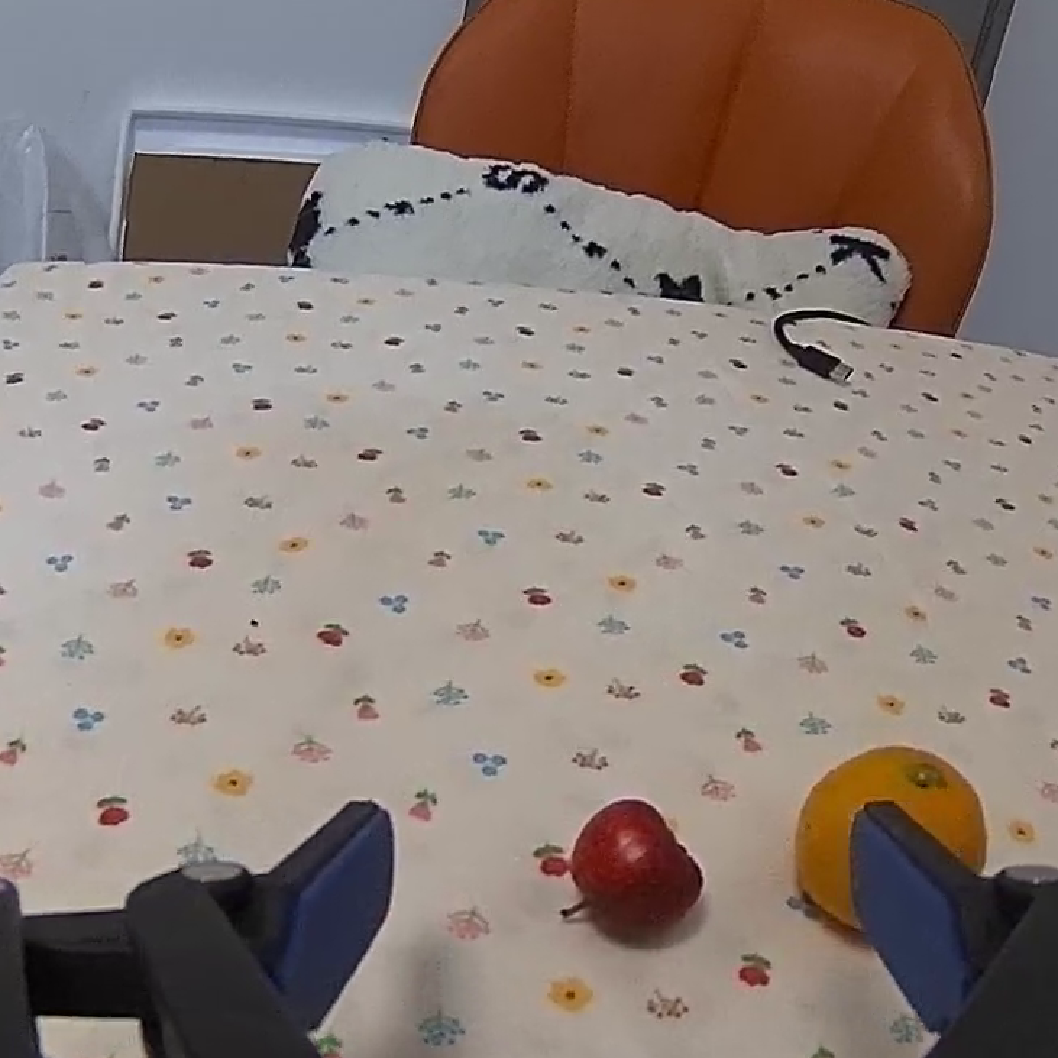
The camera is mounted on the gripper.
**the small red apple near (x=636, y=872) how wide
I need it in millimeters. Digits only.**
26

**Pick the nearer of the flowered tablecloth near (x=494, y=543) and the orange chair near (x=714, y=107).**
flowered tablecloth

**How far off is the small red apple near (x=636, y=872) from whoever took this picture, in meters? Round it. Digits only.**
0.19

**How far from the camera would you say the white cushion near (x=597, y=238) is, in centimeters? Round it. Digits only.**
79

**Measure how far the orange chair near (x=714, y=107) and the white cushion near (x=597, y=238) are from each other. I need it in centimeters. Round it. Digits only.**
19

